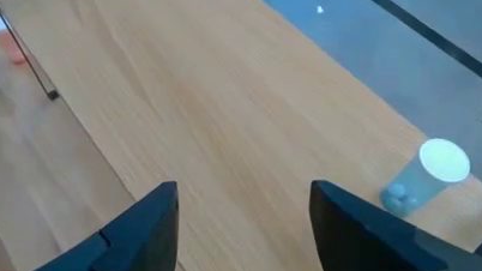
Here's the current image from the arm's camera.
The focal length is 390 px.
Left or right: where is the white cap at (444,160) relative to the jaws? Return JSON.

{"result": "right"}

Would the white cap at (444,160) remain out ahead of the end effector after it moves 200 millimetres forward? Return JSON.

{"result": false}

